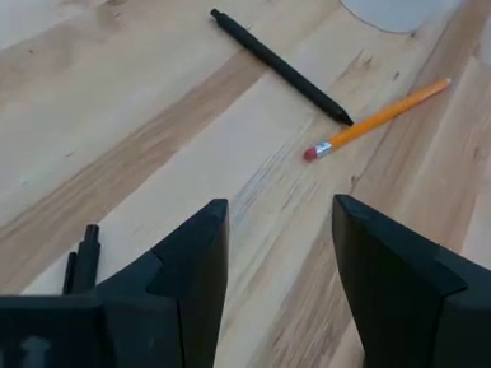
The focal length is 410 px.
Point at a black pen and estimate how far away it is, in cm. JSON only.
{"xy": [238, 32], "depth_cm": 33.0}
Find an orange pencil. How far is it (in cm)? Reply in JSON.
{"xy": [424, 93], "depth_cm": 34.7}
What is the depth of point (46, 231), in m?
0.20
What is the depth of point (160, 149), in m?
0.25
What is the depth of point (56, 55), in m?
0.28
